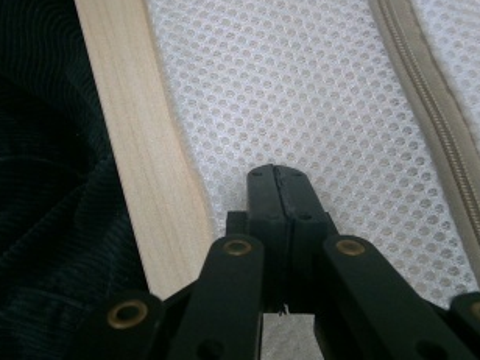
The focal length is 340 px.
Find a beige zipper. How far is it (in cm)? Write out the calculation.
Position in the image: (444, 142)
Opposite edges: (433, 161), (474, 145)
Apparent size = √((474 - 433)² + (161 - 145)²) = 44 px
Physical size ≈ 1.3 cm
Depth = focal length · physical size / apparent size = 340 · 1.3 / 44 = 10.0 cm
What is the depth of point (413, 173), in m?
0.107
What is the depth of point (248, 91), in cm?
11.8
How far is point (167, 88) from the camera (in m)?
0.123
